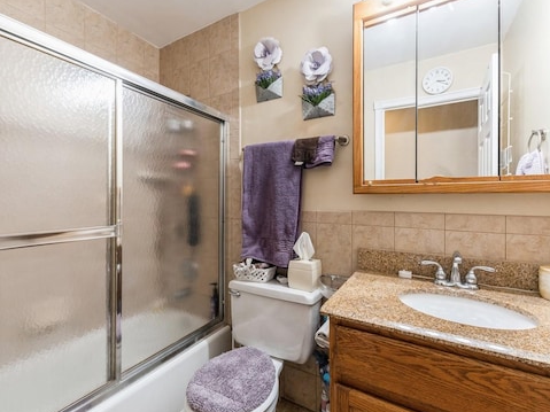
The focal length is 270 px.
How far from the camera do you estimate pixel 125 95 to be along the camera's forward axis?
3.95 feet

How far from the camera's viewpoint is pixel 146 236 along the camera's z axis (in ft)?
4.32

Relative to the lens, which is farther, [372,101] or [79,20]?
[79,20]

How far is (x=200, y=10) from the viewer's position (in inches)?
66.7

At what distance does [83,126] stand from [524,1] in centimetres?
173

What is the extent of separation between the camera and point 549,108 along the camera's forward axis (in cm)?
96

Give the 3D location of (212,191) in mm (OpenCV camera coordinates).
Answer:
(-383, -93, 1685)

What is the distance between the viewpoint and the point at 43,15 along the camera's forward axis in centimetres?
145

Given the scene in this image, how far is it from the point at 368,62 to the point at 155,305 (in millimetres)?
1566

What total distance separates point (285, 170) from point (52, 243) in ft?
3.38

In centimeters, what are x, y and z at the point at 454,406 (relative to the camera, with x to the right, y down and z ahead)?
(46, 51, 70)

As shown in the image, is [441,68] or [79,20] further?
[79,20]

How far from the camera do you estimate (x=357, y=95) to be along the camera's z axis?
4.19ft

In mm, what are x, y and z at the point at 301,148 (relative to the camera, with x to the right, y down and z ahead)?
(133, -290, 1374)

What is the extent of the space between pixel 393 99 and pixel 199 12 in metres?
1.34

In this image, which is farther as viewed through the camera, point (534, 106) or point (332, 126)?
point (332, 126)

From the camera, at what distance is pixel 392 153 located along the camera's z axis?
1.22 metres

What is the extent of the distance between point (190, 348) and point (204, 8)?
2008 mm

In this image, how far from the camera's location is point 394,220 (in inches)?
49.5

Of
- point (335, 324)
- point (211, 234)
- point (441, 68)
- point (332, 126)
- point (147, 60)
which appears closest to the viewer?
point (335, 324)

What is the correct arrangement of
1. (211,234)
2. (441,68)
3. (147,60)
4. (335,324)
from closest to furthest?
(335,324)
(441,68)
(211,234)
(147,60)

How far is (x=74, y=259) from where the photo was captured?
1.08 metres

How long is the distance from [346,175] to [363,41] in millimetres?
619
